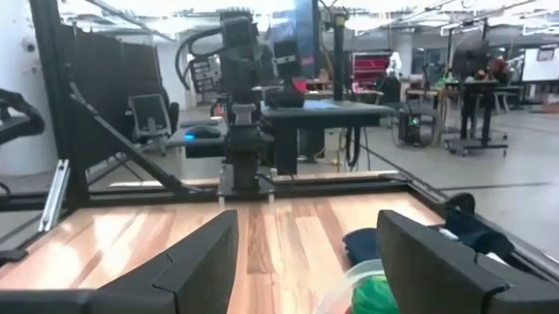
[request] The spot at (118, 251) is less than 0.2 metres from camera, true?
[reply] Nope.
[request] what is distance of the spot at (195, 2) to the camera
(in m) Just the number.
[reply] 4.50
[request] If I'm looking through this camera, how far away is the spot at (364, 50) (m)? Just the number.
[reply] 5.10
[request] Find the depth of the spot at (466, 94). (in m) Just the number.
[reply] 4.70
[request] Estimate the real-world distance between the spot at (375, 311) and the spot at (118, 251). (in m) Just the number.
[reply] 0.41
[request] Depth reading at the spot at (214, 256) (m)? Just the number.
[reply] 0.08
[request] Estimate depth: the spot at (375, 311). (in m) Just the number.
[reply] 0.29
